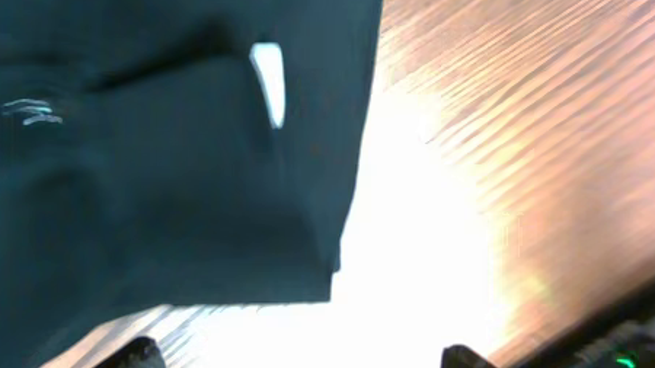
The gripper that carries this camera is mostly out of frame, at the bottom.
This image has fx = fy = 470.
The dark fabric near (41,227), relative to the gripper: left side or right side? Left.
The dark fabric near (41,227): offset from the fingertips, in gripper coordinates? Left: 0.115 m; down: 0.033 m; forward: 0.109 m.
